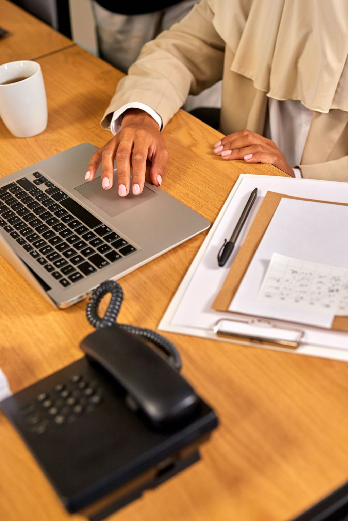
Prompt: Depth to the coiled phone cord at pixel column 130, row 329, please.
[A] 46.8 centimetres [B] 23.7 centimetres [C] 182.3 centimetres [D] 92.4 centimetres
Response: D

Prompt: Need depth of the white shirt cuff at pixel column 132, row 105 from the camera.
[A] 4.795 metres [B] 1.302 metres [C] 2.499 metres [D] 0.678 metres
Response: B

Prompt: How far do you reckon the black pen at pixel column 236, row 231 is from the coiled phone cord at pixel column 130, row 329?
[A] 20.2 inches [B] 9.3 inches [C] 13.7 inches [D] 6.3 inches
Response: B

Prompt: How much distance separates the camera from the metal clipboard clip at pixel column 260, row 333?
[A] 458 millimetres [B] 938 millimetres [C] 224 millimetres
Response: B

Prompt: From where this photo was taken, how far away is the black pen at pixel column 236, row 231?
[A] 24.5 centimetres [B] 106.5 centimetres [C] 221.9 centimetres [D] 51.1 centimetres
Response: B

